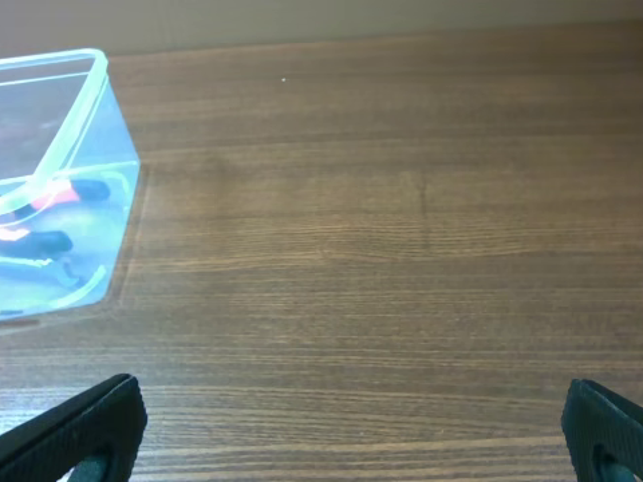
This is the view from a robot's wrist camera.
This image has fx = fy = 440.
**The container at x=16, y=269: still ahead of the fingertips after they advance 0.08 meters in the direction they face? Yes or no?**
yes

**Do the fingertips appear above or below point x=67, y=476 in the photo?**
above

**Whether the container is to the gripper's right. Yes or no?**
no

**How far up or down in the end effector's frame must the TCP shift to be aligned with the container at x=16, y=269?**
0.075 meters down

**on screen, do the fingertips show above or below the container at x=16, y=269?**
below

